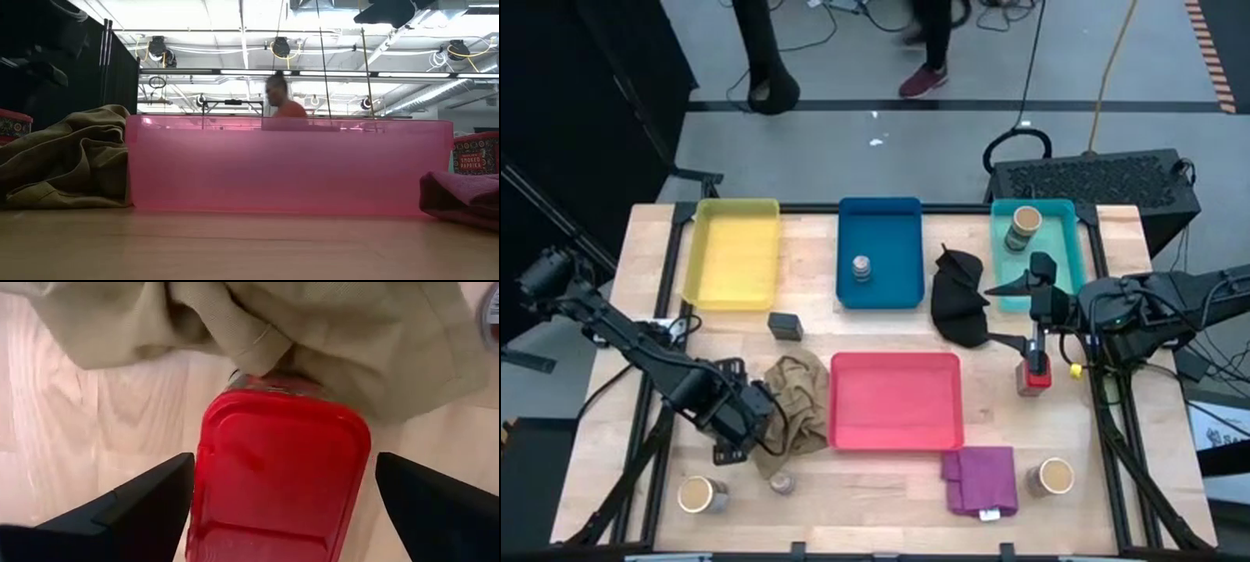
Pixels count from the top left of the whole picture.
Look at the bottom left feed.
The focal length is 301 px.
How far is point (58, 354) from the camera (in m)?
0.15
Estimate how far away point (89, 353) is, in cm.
13.8
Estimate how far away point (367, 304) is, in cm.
9.1
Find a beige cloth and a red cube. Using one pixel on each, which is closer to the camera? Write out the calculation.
Beige cloth: at (236, 303), depth ≈ 10.6 cm
Red cube: at (277, 483), depth ≈ 8.0 cm
Comparison: 8.0 < 10.6
Closer: red cube
